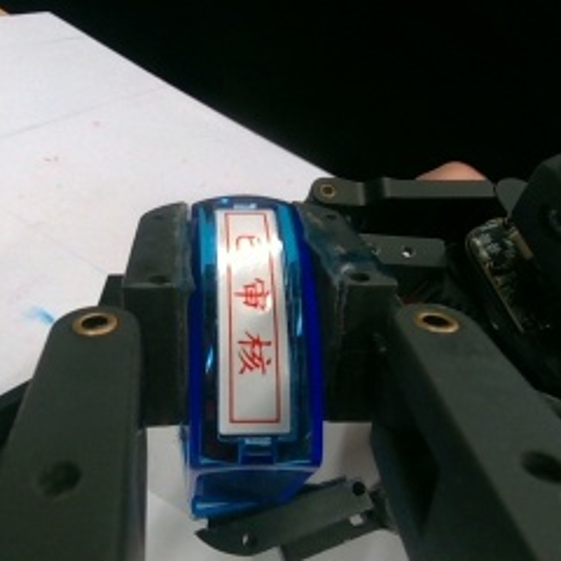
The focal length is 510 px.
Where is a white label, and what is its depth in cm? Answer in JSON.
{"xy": [255, 377], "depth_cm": 8.8}
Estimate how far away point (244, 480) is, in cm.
9.4
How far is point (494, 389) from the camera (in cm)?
6.1
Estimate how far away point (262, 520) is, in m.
0.112
